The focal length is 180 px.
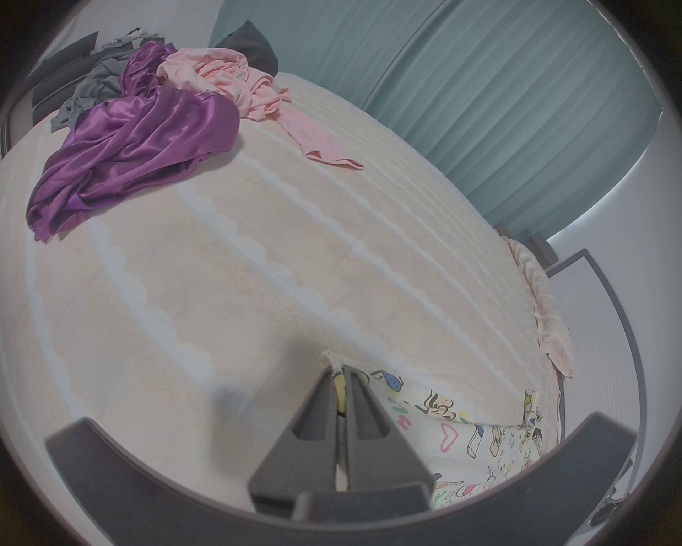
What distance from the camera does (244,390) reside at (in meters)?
0.081

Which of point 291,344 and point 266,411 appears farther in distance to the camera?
point 291,344

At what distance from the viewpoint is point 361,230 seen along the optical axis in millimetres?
193

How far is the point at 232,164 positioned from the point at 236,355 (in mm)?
179

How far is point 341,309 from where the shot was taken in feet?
0.440

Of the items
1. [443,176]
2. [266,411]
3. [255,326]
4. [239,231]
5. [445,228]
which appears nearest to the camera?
[266,411]

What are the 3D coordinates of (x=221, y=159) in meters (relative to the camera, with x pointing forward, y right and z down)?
(0.151, -0.123, -0.116)

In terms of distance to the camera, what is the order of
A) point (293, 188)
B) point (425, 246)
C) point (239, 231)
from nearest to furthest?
point (239, 231), point (293, 188), point (425, 246)

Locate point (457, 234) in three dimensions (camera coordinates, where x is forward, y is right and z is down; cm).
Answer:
(35.8, 25.8, -8.3)

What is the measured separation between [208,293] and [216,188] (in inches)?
3.84

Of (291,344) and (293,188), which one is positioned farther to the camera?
(293,188)

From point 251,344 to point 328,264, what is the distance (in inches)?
3.28

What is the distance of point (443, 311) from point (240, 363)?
0.668 ft

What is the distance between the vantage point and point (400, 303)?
16.5 centimetres

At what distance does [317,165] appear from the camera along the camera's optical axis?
222 millimetres

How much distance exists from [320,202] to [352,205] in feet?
0.145

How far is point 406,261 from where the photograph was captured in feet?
0.665

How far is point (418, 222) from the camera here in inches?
10.83

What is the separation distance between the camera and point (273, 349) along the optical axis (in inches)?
3.91

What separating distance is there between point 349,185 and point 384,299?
0.532ft

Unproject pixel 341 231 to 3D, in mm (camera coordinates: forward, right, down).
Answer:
(177, 1, -39)

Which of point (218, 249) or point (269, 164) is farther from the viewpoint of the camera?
point (269, 164)

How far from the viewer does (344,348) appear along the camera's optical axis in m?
0.119
